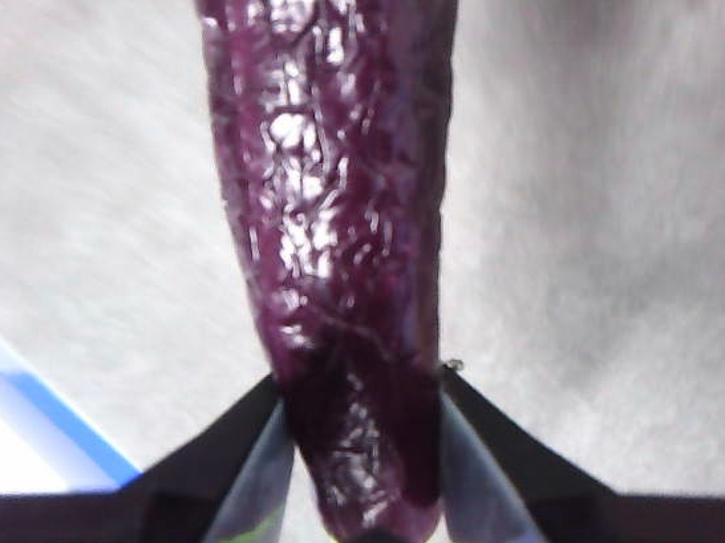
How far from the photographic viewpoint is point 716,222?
0.634 ft

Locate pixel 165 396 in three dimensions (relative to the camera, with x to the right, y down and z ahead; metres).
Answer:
(-0.079, 0.050, 0.242)

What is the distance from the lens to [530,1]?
198 millimetres

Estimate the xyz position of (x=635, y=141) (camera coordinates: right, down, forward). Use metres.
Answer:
(0.090, -0.043, 0.196)

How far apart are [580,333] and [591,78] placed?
8.6 centimetres

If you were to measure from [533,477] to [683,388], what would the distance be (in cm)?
14.2

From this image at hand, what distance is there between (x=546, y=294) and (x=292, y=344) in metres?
0.127

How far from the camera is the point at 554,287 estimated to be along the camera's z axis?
206 millimetres

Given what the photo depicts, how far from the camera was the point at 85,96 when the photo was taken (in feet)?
0.777

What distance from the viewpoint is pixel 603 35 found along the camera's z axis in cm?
19.4

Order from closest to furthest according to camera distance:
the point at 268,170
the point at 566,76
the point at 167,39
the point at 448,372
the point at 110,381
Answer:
the point at 268,170 → the point at 448,372 → the point at 566,76 → the point at 167,39 → the point at 110,381

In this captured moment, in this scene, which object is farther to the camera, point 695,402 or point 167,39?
point 167,39

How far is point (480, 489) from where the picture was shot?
0.094m

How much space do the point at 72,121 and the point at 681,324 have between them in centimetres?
23.8

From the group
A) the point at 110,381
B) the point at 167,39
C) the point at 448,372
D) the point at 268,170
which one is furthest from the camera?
the point at 110,381

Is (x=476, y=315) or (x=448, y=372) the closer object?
(x=448, y=372)

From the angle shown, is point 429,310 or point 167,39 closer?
point 429,310

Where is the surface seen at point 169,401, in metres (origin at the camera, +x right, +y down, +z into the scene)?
(-0.077, 0.052, 0.242)

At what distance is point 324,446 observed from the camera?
11.0 centimetres

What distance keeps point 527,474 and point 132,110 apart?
20.7 cm

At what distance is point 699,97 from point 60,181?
0.236 m

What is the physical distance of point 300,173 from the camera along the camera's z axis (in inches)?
3.66

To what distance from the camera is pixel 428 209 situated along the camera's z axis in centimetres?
9.9
